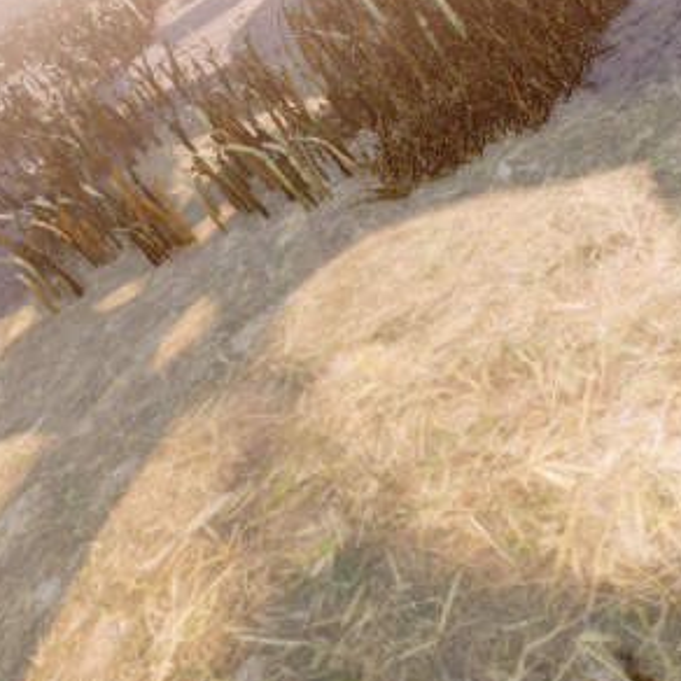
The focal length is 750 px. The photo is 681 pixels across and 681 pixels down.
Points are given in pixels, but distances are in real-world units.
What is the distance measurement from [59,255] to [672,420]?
9628 mm

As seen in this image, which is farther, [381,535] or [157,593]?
[157,593]

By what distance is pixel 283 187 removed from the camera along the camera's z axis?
291 inches

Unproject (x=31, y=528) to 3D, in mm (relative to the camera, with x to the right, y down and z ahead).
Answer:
(-2291, 1329, 5712)

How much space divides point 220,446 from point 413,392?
1464mm

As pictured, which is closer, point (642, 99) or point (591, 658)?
point (591, 658)

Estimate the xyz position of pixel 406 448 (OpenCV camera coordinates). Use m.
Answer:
(0.29, 0.47, 3.66)

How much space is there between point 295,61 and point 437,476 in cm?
802

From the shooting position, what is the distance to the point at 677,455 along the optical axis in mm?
2750

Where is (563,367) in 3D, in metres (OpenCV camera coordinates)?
(0.95, 0.08, 3.39)

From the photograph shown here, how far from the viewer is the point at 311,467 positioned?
4.04m

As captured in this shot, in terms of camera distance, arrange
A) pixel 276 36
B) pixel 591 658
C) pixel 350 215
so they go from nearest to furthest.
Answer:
pixel 591 658
pixel 350 215
pixel 276 36

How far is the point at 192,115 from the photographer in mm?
11426

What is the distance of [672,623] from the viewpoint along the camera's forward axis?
240cm

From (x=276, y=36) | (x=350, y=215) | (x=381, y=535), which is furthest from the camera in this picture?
(x=276, y=36)

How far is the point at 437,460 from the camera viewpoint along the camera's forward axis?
3481mm

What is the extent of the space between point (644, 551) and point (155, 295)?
6372 mm

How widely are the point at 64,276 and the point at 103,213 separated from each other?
189 centimetres

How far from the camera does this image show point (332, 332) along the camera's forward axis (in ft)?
16.2

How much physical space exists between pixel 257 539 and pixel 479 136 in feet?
11.4

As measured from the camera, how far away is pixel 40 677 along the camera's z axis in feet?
13.9

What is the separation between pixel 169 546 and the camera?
4.35 meters

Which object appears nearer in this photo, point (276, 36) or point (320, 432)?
point (320, 432)
